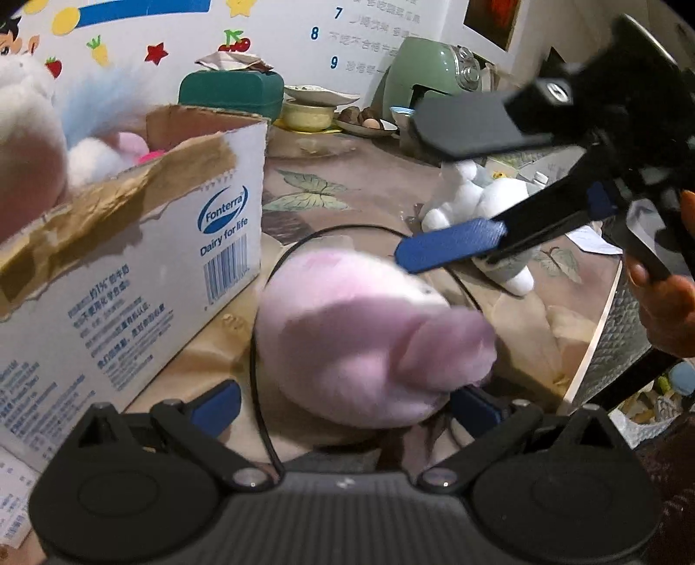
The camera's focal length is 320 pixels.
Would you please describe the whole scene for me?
A table with a leaf-patterned covering holds a pink plush toy, a white plush toy and an open cardboard box with soft toys inside. Towards the back there are dishes, a teal box and a green appliance, with a white wall chart behind them. Black grippers with blue pads reach in from the bottom and the right, and part of a hand is visible at the right edge.
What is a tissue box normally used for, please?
Holding and dispensing tissues
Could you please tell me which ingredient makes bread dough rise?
Yeast
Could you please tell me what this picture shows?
A pink plush toy sits on a cluttered table between black gripper jaws with blue pads, next to a cardboard box holding more soft toys.
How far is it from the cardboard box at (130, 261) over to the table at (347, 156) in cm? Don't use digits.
fifty-one centimetres
